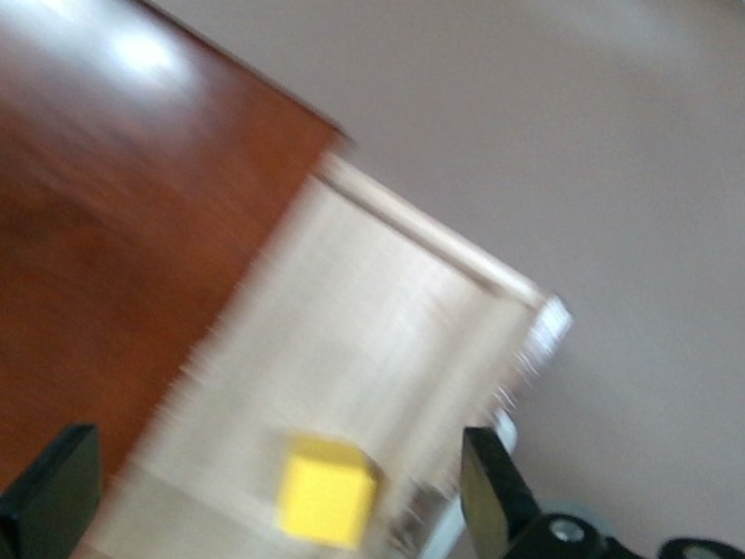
The gripper's vertical error to the block near column 330, row 484, expressed in its own frame, is 133 millimetres down.
The remaining forward travel before the fingers are even with the block near column 330, row 484 is 238 millimetres.
The lateral shift required before the jaws line up with the block near column 330, row 484 is 18 millimetres right.
